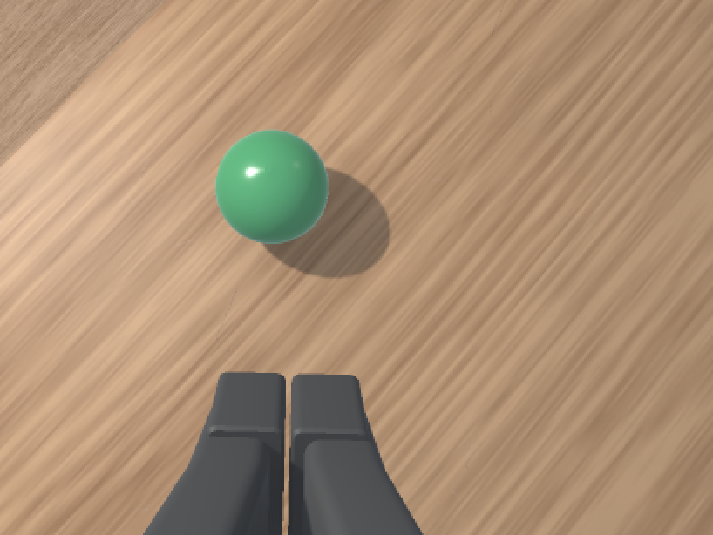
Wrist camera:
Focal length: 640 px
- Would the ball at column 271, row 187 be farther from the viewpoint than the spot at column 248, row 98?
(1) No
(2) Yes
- 1
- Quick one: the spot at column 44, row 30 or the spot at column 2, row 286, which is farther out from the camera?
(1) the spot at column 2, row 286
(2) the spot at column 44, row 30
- 2
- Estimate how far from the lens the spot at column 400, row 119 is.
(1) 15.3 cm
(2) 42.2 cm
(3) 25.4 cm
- 2
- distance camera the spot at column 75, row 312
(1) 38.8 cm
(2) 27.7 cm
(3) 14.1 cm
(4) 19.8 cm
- 1
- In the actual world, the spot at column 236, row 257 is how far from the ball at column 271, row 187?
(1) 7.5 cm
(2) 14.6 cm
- 1
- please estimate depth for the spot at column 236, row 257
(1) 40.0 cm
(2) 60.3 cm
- 1
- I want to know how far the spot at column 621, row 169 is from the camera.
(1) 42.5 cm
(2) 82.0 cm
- 1
